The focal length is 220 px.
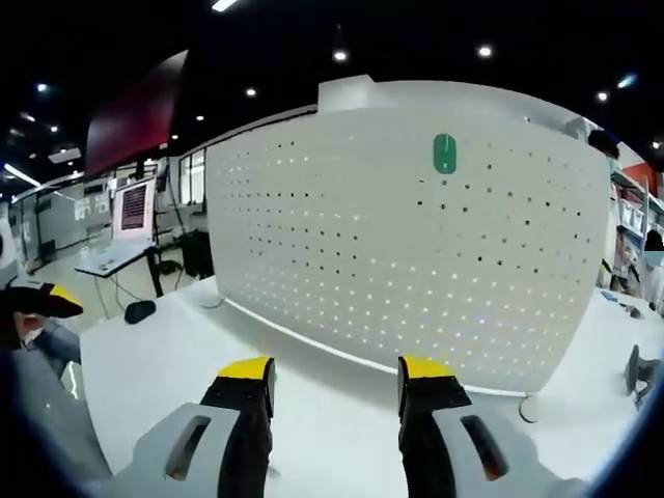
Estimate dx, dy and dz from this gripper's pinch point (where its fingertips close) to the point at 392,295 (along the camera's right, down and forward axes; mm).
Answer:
(62, -6, 145)

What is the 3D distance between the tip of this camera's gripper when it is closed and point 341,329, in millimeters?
210

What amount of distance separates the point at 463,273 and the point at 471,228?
52 millimetres

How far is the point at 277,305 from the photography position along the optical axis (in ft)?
1.281

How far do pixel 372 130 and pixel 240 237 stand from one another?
0.306 m

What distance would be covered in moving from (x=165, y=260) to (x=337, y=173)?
11.379 ft

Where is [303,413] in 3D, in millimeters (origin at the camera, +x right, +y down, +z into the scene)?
(-42, 204, 231)

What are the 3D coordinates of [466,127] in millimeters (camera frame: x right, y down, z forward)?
(141, -140, 174)

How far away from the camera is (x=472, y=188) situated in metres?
0.192

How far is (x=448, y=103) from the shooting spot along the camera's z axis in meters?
1.884

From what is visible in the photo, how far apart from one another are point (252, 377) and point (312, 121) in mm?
298

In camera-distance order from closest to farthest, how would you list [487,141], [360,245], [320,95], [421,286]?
[487,141] → [421,286] → [360,245] → [320,95]

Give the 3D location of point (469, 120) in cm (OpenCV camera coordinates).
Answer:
(14.4, -14.7, 17.0)

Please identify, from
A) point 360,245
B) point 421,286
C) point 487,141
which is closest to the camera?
point 487,141

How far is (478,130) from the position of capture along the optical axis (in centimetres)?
16.8

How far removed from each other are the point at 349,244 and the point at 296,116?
156.82 inches

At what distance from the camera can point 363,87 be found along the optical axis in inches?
83.09

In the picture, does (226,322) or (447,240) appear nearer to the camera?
(447,240)

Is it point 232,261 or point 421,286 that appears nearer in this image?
point 421,286

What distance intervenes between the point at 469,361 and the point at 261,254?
37.6 centimetres

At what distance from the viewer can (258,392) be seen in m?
0.065

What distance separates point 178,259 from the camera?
2880 mm

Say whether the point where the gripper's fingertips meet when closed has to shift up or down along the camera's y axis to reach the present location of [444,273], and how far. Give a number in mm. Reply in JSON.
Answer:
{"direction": "up", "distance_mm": 36}

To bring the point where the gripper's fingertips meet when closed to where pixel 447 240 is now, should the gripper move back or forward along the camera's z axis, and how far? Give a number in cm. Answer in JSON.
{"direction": "forward", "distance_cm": 9.4}

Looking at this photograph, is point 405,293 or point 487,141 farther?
point 405,293

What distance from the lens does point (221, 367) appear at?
0.952ft

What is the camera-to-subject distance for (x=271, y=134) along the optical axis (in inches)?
11.73
